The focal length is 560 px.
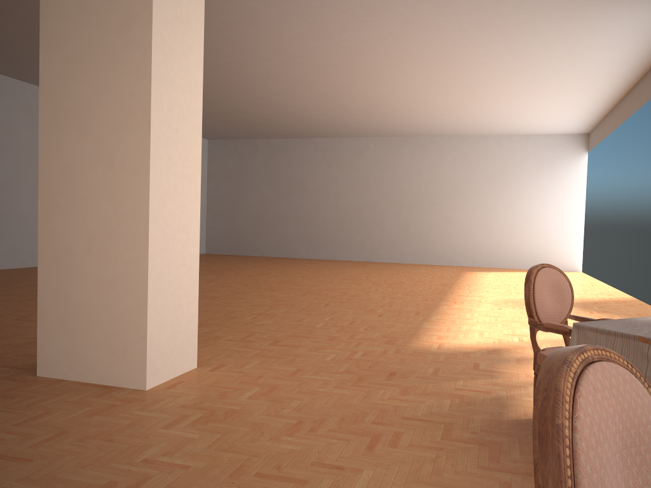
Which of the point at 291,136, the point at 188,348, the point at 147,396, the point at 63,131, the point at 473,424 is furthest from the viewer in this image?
the point at 291,136

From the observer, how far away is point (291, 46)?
9097mm

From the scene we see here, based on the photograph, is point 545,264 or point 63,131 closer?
point 545,264

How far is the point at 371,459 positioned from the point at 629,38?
810cm

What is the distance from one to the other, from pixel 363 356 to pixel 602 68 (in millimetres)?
7806

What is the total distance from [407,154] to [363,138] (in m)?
1.50

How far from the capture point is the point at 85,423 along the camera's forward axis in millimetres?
3084

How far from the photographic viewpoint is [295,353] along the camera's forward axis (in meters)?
4.91

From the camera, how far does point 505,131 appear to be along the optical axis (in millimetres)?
16250

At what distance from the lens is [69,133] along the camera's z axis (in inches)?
150

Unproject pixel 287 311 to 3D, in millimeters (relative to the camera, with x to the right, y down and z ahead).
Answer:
(-487, 783, 7258)

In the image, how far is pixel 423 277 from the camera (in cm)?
1299

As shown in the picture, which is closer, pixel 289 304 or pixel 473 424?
pixel 473 424

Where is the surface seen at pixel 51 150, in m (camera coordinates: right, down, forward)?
(-1.88, -0.69, 3.87)

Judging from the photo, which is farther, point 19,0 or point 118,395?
point 19,0

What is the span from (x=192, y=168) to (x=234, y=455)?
2.22 meters

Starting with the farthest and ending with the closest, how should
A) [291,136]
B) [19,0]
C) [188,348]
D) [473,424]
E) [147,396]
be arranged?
[291,136]
[19,0]
[188,348]
[147,396]
[473,424]

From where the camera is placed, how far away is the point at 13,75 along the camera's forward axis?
1160cm

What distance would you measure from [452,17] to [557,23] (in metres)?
1.47

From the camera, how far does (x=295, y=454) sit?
2754mm

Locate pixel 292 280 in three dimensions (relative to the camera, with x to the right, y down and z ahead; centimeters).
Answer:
(-67, 60, 1132)

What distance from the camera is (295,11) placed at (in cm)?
763

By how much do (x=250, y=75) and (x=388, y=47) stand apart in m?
3.17
